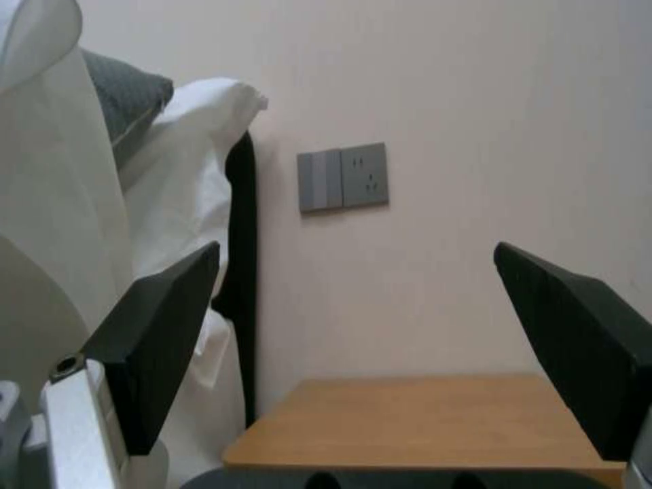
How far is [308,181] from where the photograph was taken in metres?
0.647

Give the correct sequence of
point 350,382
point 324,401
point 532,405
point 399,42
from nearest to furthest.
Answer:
1. point 532,405
2. point 324,401
3. point 350,382
4. point 399,42

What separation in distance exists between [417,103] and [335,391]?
1.365 ft

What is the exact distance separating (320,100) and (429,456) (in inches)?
20.82

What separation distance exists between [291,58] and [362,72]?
0.148m

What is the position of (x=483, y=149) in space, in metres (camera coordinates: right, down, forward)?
(0.280, -0.127, 0.596)

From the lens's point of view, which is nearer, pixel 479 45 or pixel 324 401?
pixel 324 401

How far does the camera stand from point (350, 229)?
62.6 cm

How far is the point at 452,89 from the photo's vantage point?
61.7 centimetres

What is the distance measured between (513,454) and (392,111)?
1.602 ft

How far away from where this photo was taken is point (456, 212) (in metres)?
0.594

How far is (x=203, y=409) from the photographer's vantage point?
15.52 inches

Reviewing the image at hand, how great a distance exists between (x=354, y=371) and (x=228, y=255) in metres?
0.271

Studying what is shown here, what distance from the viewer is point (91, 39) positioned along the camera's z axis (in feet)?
2.517

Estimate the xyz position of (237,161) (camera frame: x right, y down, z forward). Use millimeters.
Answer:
(-169, -115, 624)

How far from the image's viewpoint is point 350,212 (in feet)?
2.063

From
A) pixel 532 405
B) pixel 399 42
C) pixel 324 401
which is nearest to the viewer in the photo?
pixel 532 405

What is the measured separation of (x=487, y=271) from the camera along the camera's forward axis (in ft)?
1.890

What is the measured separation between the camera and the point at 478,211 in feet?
1.927

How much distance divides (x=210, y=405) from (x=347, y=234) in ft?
1.076

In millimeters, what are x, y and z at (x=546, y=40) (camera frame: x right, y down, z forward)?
(392, -274, 593)

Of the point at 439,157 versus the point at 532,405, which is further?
the point at 439,157

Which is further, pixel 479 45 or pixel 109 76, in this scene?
pixel 479 45
